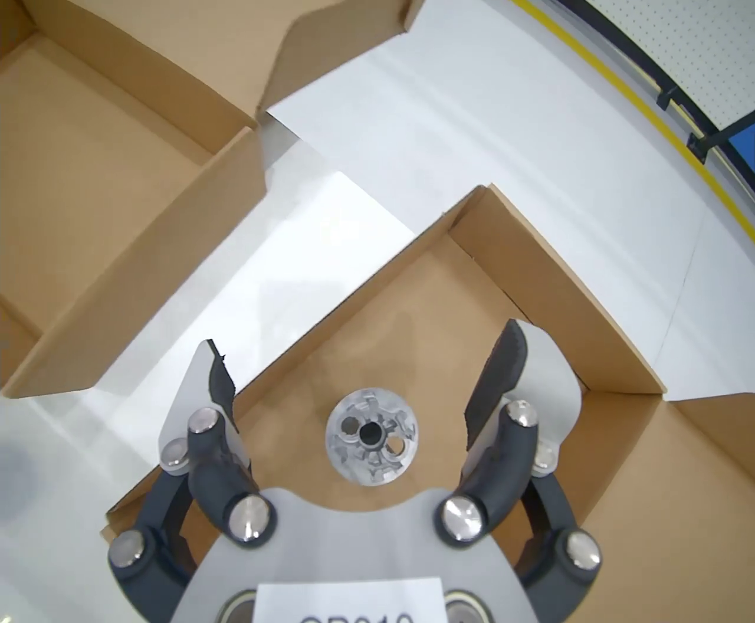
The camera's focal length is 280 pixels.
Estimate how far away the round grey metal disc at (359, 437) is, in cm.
17.0
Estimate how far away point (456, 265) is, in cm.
26.0
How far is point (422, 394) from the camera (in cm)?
23.9
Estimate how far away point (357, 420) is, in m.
0.171
